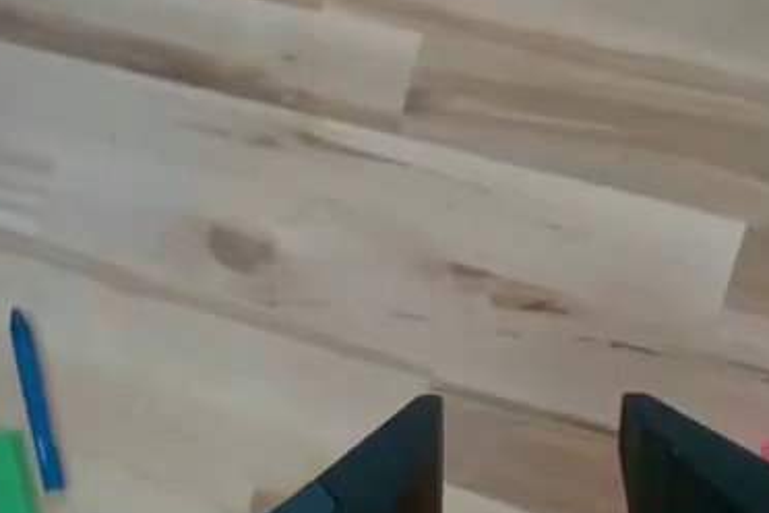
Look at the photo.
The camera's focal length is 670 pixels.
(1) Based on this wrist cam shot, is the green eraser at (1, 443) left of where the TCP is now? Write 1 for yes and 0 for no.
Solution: 1
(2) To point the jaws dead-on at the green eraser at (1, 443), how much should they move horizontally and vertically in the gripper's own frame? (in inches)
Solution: The gripper should go 9.5 inches left and 4.7 inches down.
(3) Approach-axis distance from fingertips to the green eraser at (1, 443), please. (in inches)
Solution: I'd say 7.2 inches.
